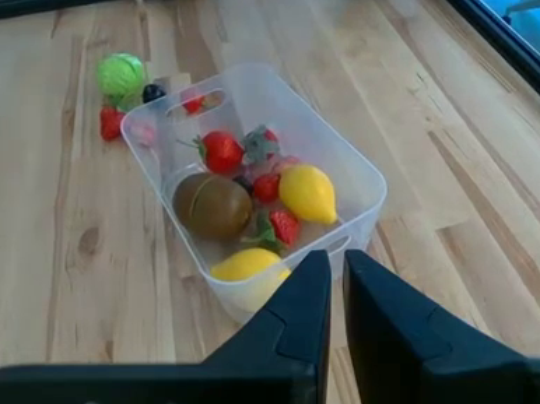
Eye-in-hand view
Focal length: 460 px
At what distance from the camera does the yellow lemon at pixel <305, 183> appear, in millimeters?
331 millimeters
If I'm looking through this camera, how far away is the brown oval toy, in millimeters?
355 millimeters
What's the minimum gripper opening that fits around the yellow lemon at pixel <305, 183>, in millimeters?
39 millimeters
